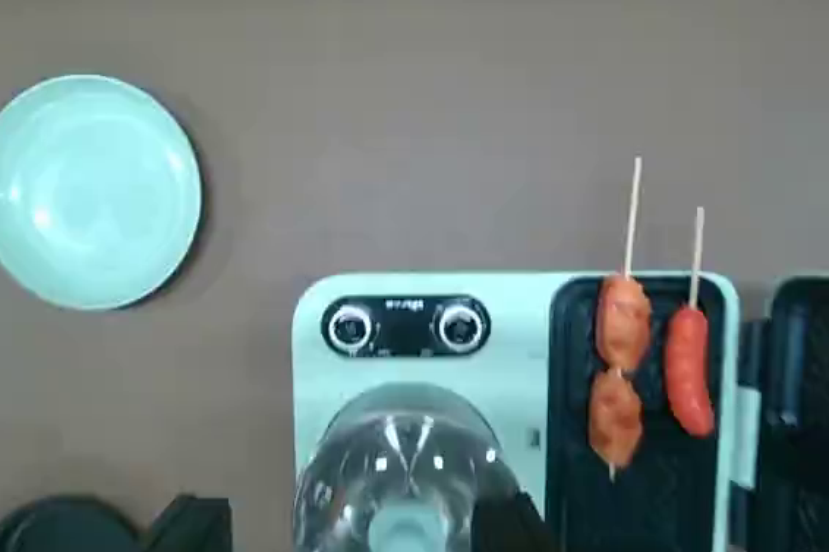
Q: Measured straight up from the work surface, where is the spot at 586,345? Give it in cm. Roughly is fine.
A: Roughly 6 cm.
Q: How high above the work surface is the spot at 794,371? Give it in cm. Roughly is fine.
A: Roughly 11 cm.
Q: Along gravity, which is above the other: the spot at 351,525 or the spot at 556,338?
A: The spot at 351,525.
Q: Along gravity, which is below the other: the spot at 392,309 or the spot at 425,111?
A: The spot at 425,111.
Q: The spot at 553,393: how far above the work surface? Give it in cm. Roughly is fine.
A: Roughly 6 cm.
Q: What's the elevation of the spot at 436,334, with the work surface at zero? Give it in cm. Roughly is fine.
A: Roughly 6 cm.
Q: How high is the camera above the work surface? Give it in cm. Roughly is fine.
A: Roughly 51 cm.
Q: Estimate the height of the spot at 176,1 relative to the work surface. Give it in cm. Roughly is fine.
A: Roughly 0 cm.
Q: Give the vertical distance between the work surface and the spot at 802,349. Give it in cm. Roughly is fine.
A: Roughly 11 cm.
